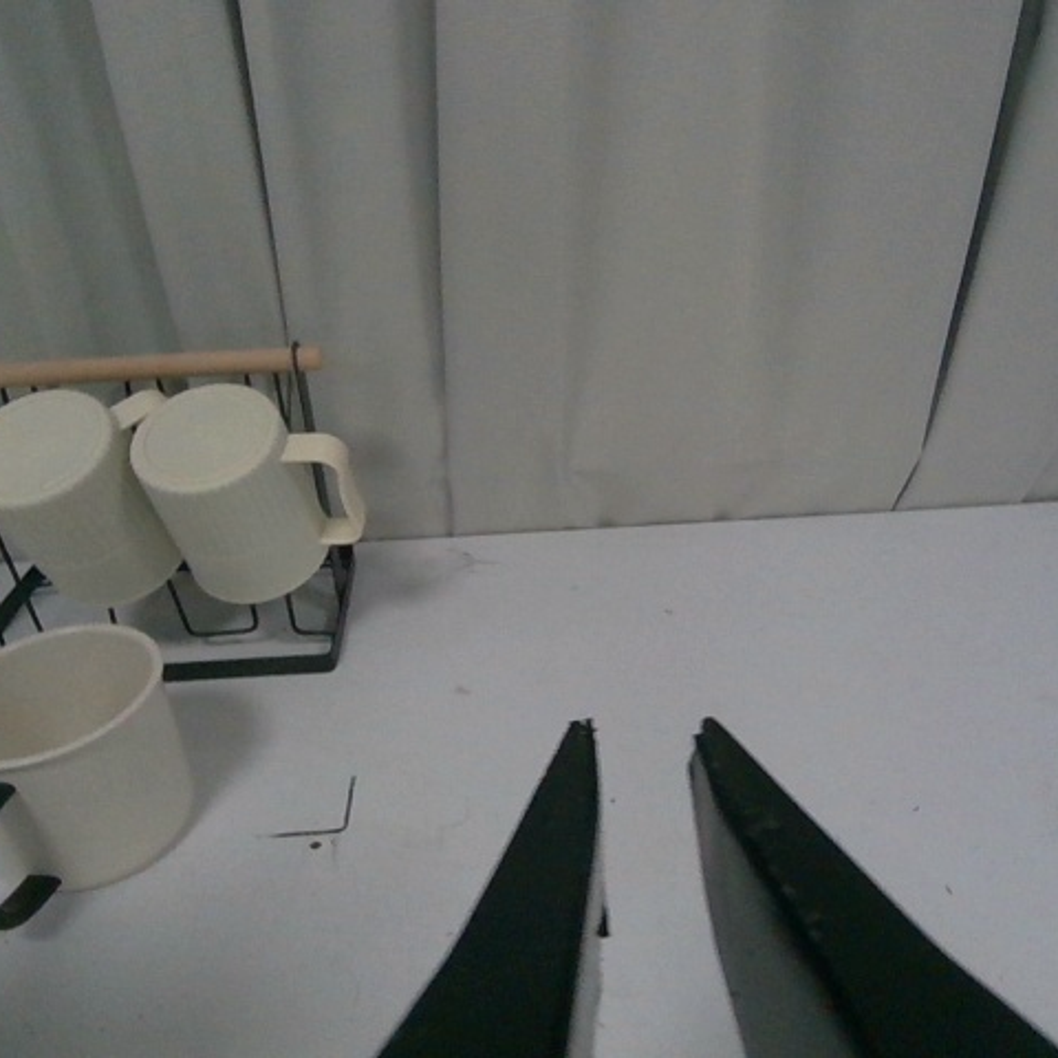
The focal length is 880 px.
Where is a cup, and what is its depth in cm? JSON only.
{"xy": [89, 748], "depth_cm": 35.4}
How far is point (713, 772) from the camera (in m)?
0.09
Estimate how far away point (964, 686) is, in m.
0.51
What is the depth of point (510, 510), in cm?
65.2
